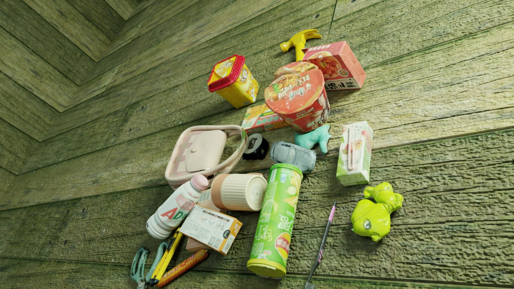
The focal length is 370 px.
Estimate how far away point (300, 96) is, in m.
0.781
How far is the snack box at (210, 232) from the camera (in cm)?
81.0
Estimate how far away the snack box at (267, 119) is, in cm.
97.0
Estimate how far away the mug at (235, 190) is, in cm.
82.6
